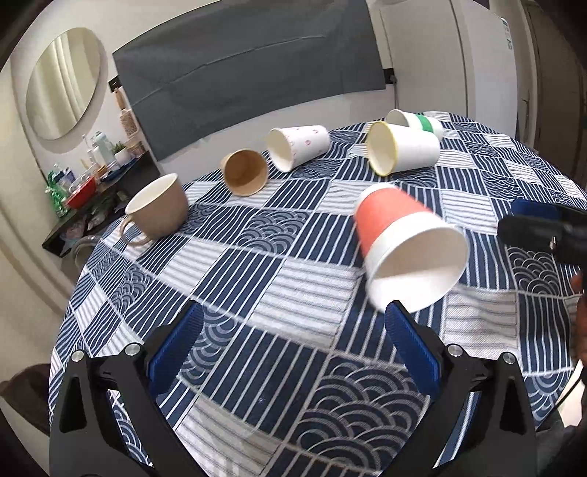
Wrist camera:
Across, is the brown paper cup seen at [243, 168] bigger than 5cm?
Yes.
